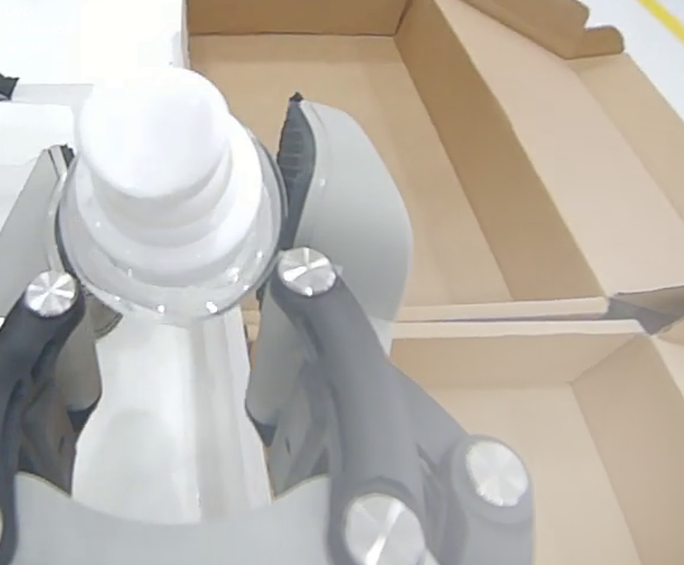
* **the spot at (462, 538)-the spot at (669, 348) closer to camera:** The spot at (462, 538).
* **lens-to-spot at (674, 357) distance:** 34cm.
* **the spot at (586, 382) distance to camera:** 38cm.
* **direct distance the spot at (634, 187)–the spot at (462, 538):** 47cm.
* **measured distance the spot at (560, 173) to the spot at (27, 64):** 42cm.
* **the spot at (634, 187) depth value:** 49cm.
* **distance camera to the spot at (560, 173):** 40cm.
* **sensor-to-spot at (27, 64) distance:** 41cm.
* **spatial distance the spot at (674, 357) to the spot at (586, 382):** 5cm.
